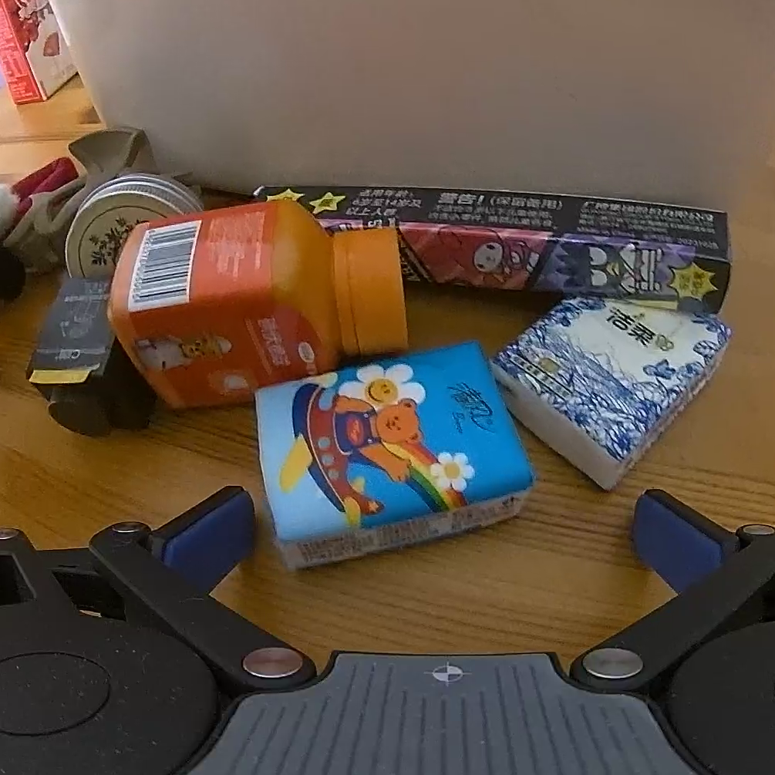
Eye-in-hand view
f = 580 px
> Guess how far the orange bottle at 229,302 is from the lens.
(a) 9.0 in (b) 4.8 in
b
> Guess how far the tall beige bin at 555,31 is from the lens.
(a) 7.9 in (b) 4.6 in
b
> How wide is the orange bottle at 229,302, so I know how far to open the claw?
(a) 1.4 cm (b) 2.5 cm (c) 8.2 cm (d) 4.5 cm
d
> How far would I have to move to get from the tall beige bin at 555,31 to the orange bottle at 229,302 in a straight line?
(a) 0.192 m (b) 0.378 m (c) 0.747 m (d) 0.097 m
d
